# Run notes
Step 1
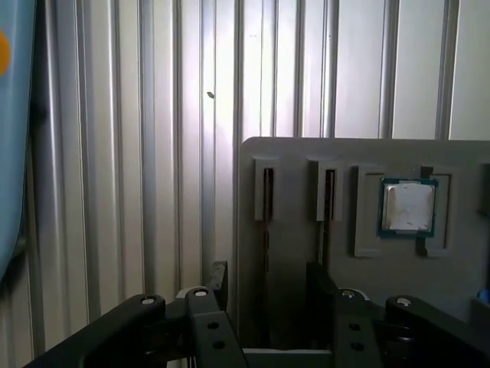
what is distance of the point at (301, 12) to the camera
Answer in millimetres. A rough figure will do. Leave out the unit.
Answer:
194
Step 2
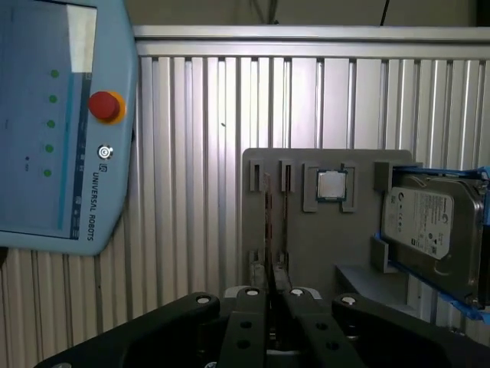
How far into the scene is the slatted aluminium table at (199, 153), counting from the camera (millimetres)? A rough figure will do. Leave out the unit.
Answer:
369
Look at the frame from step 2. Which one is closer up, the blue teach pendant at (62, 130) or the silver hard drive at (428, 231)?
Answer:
silver hard drive
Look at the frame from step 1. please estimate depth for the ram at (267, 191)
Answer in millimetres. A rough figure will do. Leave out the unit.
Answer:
180
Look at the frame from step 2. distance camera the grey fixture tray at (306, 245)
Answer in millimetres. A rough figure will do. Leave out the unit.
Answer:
371
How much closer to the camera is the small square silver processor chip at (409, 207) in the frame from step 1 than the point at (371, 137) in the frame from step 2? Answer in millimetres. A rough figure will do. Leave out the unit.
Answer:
180
